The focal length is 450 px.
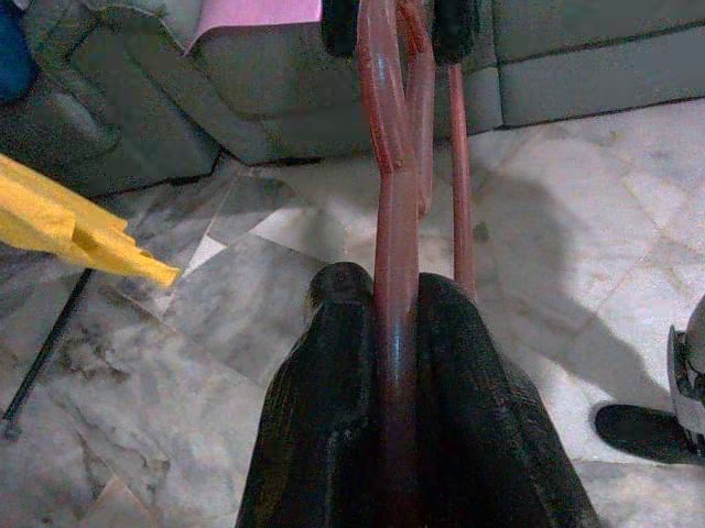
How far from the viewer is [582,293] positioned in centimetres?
76.9

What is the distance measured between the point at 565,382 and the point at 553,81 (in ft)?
1.820

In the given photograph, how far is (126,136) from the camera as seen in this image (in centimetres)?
115.0

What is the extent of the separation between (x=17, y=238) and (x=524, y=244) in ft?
2.897

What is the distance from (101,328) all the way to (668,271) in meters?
1.253

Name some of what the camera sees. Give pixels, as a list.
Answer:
- hanger bar (394,221)

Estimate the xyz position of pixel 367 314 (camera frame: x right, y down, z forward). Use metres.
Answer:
(0.002, 0.008, 0.075)

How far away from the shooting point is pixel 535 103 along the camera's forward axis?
901 millimetres

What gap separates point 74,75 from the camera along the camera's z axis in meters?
0.979

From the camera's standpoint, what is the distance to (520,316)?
2.567 feet

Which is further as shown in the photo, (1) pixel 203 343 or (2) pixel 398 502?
(1) pixel 203 343

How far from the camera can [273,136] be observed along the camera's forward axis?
1068 millimetres

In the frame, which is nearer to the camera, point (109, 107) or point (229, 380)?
point (229, 380)

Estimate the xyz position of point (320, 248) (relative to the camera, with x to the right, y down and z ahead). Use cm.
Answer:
(-8.2, -3.5, 101.2)

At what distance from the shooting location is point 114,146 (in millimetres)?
1152

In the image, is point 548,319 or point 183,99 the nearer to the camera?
point 548,319

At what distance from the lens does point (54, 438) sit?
3.323 feet

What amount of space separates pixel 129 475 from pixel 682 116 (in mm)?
1321
